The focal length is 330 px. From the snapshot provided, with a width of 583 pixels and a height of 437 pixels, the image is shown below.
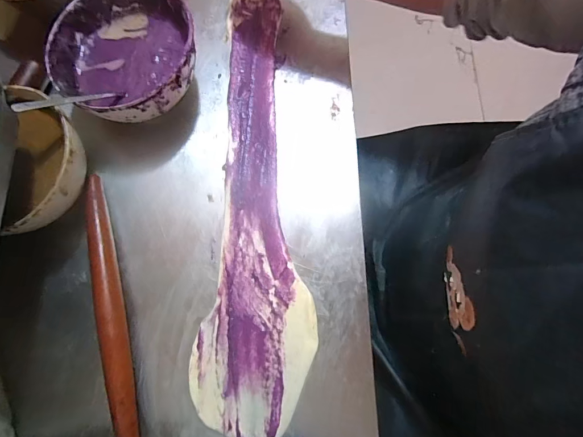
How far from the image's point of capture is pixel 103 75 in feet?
1.365

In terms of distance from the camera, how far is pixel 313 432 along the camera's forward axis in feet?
1.156

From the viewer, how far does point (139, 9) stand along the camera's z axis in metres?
0.438

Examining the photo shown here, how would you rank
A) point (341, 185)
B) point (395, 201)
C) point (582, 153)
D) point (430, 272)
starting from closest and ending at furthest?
point (582, 153), point (430, 272), point (341, 185), point (395, 201)

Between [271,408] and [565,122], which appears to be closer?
[565,122]

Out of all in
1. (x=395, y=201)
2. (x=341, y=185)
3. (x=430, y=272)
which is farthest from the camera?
(x=395, y=201)

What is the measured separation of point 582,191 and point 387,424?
0.337 meters

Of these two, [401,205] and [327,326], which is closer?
[327,326]

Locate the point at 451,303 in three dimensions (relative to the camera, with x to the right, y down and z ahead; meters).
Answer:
(0.130, 0.071, 0.282)

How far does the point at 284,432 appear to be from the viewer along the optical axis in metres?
0.350

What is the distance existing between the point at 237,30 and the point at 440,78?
0.523 metres

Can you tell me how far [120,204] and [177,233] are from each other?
8.6 cm

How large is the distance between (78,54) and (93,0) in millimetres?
68

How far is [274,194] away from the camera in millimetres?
412

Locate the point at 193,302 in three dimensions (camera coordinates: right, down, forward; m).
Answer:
(-0.121, 0.102, 0.391)

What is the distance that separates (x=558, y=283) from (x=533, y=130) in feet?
0.305

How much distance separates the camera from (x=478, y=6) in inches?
12.87

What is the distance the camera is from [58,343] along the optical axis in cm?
38.8

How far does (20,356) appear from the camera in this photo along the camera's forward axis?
1.278 feet

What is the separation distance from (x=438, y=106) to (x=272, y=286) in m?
0.666

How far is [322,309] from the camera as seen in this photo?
38.0cm

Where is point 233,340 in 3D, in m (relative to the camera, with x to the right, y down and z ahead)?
(-0.069, 0.141, 0.376)

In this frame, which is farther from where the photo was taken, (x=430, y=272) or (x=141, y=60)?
(x=141, y=60)
